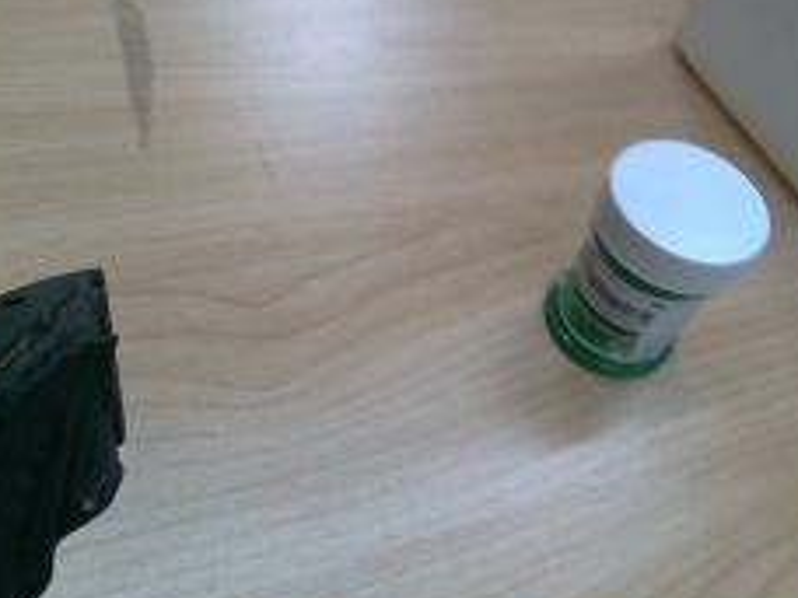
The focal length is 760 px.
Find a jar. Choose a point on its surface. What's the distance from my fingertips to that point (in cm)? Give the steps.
Where the fingertips would meet: at (484, 297), depth ≈ 11.2 cm
Jar: at (652, 281), depth ≈ 17.8 cm
Ahead = object depth - fingertip depth = 17.8 - 11.2 = 6.6 cm
Right of the fingertips ≈ 4.5 cm
Down from the fingertips ≈ -0.2 cm
Distance = √(ahead² + right² + down²) = √(6.6² + 4.5² + (-0.2)²) = 8.0 cm
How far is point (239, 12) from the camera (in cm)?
28.1
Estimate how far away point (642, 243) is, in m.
0.17
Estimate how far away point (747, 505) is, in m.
0.20
